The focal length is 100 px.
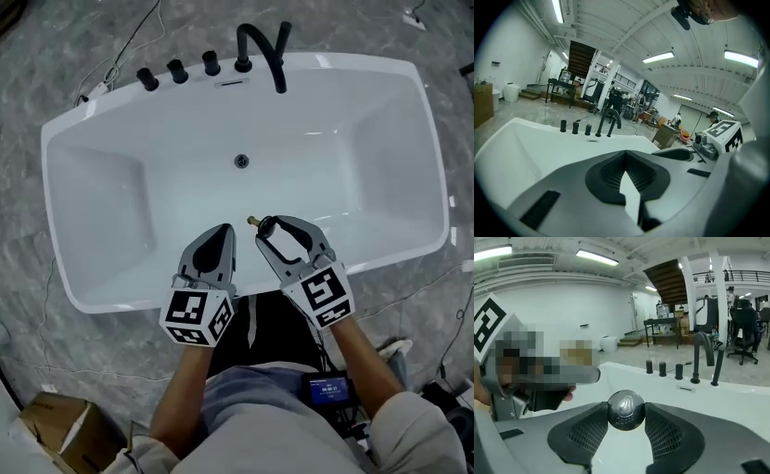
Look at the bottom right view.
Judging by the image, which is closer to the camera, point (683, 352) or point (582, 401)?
point (582, 401)

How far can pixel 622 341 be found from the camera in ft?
13.061

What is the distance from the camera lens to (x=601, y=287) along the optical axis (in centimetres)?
332.2

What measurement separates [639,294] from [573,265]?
3.641 meters

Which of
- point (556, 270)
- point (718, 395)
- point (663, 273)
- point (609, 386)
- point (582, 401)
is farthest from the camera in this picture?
point (663, 273)

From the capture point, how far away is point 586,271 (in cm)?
264.8

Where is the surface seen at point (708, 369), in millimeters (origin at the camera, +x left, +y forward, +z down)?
(-1425, 1372, 238)

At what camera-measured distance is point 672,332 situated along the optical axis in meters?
2.945

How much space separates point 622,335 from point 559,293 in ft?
9.173

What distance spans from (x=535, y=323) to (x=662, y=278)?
14.167ft

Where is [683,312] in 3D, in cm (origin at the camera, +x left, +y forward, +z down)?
(-209.7, 299.9, -146.2)

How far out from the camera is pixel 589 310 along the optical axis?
315.1 centimetres

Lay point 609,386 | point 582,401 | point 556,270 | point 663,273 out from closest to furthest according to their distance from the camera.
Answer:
point 582,401
point 609,386
point 556,270
point 663,273

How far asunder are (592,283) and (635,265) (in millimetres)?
1601

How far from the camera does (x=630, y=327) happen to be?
4.695 metres

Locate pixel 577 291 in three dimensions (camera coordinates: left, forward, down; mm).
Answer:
(1423, 2766, -2005)

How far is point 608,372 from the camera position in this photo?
0.924m

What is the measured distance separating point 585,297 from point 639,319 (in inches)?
117.03

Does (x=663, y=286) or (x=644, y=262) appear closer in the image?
(x=644, y=262)

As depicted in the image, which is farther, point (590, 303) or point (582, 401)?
point (590, 303)

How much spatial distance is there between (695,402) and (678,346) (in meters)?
2.536

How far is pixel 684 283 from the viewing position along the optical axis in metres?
2.921

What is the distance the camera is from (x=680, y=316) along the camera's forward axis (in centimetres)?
300.0
